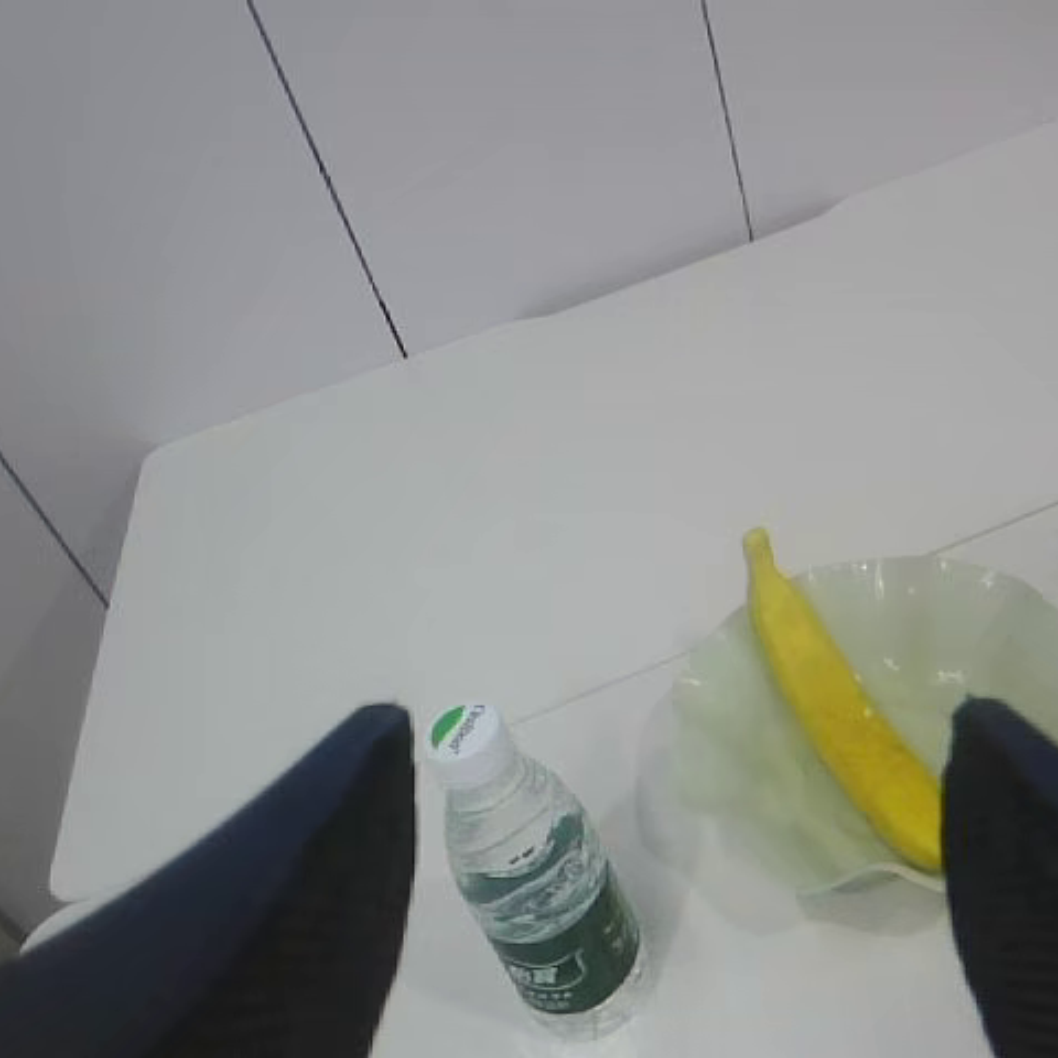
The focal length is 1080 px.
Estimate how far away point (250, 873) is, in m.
0.085
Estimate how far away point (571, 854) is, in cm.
43.5
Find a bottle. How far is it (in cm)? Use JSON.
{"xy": [530, 865], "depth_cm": 42.4}
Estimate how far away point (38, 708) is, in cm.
123.3
